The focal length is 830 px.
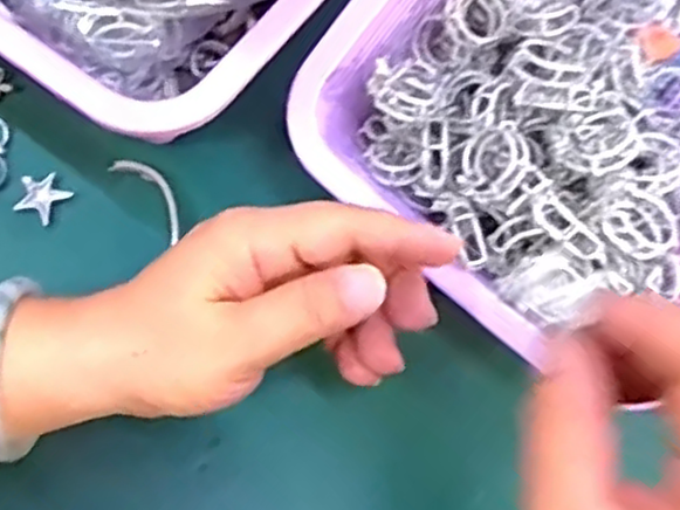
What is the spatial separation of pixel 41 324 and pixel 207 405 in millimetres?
64

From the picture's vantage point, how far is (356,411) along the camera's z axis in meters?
0.356

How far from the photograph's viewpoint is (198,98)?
315 mm

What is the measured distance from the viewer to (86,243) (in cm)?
36.9

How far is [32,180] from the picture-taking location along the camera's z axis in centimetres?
36.8

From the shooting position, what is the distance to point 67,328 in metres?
0.274

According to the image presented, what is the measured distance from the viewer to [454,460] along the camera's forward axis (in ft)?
1.155

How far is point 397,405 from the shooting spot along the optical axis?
35.4 centimetres

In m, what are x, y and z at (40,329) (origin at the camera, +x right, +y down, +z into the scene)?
(-0.105, 0.026, 0.276)

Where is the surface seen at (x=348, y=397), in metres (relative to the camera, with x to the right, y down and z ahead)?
(0.001, 0.060, 0.356)

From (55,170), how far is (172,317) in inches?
5.75

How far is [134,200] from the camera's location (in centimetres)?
38.0

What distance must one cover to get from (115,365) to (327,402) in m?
0.115

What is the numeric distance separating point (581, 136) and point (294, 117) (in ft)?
0.369

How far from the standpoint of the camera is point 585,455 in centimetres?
23.1

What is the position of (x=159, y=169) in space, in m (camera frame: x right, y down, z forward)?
(-0.086, -0.041, 0.382)
